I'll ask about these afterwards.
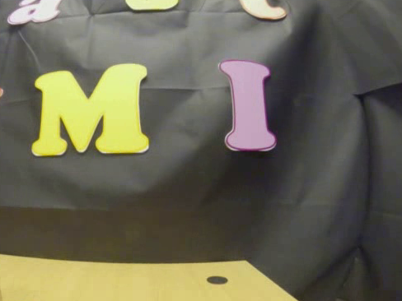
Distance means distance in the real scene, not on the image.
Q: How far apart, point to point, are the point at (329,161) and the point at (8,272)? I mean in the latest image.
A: 99.4 centimeters
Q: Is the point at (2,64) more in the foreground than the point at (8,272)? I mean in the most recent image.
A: No
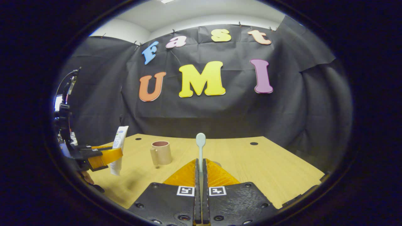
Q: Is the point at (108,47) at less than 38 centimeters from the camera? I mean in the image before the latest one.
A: No
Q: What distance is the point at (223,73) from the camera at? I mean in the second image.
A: 69.2 centimeters
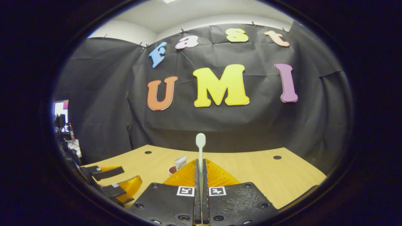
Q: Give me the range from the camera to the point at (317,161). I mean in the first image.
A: 76.7 centimeters
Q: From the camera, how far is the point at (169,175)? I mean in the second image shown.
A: 27.3 centimeters
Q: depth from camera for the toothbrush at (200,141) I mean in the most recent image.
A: 15.8 centimeters
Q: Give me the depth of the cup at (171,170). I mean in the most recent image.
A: 32.2 centimeters
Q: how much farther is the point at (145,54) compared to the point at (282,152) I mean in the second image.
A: 52.3 centimeters
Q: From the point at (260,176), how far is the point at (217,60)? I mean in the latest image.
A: 85.2 centimeters
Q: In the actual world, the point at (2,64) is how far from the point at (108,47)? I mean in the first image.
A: 41.1 centimeters
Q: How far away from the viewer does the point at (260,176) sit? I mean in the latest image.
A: 30.4 centimeters
